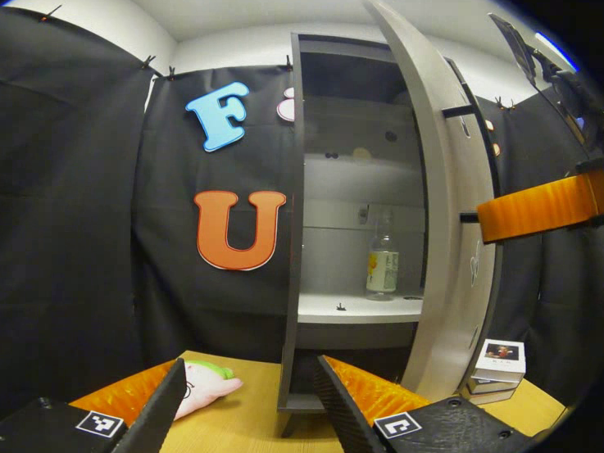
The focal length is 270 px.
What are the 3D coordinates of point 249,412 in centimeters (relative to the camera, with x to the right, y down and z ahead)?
(-10.8, 51.9, 48.4)

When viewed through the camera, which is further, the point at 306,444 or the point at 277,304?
the point at 277,304

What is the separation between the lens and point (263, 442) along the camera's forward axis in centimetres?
37.0

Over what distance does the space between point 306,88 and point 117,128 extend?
69.5cm

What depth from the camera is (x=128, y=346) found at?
73.4cm

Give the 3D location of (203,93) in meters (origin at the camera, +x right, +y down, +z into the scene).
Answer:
(-0.399, -0.679, 0.961)

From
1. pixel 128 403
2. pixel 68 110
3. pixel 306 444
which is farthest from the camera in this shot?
pixel 68 110

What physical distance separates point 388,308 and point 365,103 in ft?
2.13

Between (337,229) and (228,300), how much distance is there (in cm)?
45.6

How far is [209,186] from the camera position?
0.89 metres

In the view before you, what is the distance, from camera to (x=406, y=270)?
0.68 m

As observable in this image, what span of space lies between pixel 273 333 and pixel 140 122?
1066 mm

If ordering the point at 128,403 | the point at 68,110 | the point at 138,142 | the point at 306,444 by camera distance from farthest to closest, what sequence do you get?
the point at 138,142
the point at 68,110
the point at 306,444
the point at 128,403

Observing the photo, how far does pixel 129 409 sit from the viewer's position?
0.210 ft

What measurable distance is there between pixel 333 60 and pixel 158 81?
92.9 centimetres

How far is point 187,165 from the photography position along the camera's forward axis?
2.953 feet

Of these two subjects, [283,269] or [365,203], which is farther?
[283,269]

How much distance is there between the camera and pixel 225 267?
2.735 feet

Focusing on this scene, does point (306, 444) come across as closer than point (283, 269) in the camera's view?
Yes

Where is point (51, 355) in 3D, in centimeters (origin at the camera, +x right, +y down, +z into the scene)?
(-75.7, 44.6, 42.3)

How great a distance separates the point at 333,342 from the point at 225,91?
3.762ft

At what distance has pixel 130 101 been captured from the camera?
777 millimetres

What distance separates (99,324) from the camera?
635mm
